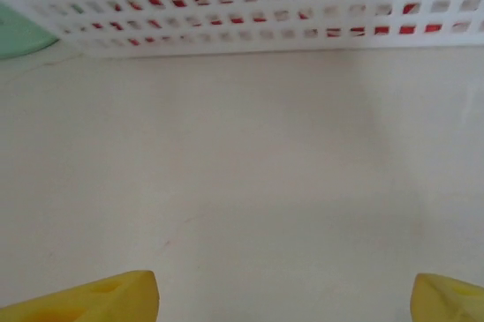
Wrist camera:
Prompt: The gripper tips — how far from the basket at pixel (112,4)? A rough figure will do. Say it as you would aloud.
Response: Fourteen centimetres.

